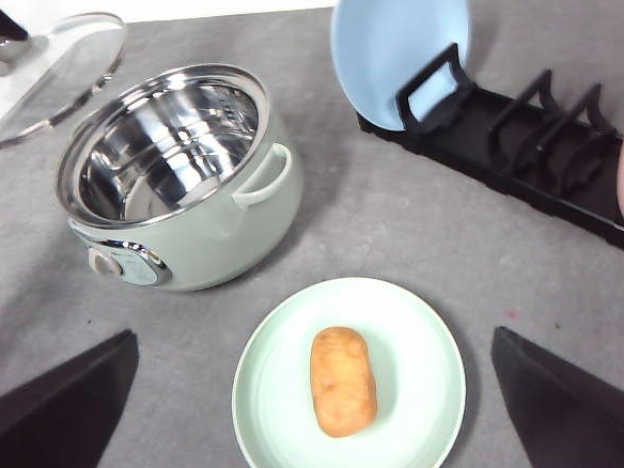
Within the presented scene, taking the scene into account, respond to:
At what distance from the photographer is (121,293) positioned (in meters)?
0.57

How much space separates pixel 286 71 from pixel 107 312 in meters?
0.44

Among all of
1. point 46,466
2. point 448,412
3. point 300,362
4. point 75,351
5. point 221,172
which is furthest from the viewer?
point 221,172

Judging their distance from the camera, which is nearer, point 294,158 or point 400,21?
point 294,158

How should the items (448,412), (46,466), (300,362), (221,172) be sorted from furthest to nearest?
(221,172)
(300,362)
(448,412)
(46,466)

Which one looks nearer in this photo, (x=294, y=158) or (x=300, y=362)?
(x=300, y=362)

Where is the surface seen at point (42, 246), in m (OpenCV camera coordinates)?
(-0.366, 0.017, 0.662)

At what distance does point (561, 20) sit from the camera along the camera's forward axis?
65.2cm

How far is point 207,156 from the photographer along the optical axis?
60.0 cm

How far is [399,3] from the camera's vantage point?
0.56 metres

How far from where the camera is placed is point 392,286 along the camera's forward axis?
17.82 inches

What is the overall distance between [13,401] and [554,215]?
0.49m

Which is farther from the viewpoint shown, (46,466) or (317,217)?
(317,217)

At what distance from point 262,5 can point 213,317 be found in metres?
0.63

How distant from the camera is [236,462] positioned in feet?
1.39

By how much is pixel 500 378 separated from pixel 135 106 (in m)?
0.54

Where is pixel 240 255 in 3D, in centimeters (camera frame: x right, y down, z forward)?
(-7.2, 2.2, 49.2)

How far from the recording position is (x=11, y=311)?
0.60 m

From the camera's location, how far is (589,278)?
0.43 meters

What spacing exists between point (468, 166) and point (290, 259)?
0.22 meters

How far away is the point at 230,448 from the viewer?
0.43 meters

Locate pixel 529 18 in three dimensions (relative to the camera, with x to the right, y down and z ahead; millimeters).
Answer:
(303, -300, 672)

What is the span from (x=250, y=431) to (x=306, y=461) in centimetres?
5.4
